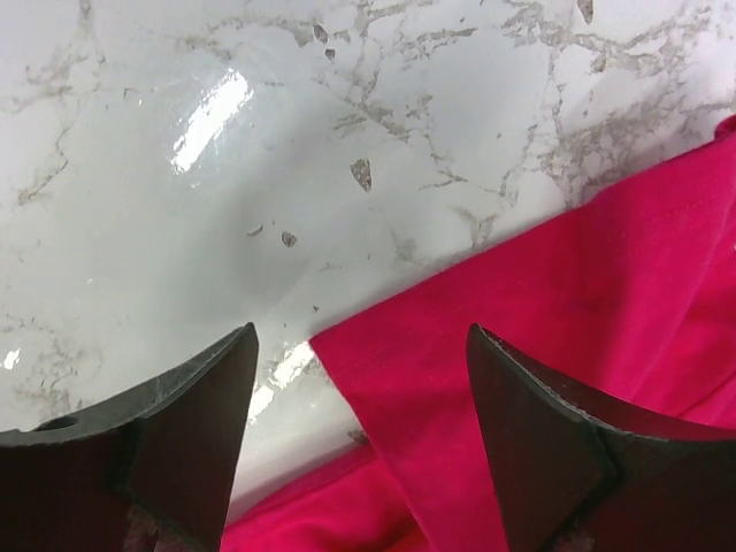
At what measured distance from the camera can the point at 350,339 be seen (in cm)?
16.7

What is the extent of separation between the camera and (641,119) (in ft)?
0.517

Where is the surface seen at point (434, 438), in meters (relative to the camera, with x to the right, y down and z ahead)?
(0.026, 0.061, 0.170)

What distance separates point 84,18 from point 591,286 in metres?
0.181

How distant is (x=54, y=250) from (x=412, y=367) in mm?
129

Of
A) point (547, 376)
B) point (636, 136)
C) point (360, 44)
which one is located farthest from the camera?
point (636, 136)

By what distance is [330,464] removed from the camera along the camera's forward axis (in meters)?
0.183

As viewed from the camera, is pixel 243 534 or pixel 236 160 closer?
pixel 236 160

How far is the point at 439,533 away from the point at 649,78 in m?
0.182

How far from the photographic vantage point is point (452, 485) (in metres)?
0.169

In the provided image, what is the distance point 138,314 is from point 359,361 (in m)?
0.080

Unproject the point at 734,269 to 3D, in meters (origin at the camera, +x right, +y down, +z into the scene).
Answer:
(0.142, -0.003, 0.171)

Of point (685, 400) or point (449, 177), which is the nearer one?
point (449, 177)

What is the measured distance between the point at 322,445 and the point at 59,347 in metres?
0.103

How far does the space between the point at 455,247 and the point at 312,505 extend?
0.118 m

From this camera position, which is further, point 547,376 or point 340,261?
point 340,261

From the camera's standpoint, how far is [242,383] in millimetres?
133

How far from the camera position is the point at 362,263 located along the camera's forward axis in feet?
0.527

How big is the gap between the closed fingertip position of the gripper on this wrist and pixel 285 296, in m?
0.032

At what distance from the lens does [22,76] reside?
130mm

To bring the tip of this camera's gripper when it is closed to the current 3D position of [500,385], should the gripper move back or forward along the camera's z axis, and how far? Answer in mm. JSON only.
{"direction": "back", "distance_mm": 34}

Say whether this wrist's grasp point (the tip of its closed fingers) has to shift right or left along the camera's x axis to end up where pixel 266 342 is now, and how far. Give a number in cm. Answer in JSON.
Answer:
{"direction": "left", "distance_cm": 3.5}

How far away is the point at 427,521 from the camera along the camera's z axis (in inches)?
6.77

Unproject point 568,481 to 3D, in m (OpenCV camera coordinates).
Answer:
(0.035, 0.035, 0.077)

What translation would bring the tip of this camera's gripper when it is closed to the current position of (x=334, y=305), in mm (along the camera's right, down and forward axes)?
(-10, -10, 15)

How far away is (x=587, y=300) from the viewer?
0.160 m

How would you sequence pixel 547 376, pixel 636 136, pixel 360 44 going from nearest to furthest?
pixel 547 376 → pixel 360 44 → pixel 636 136
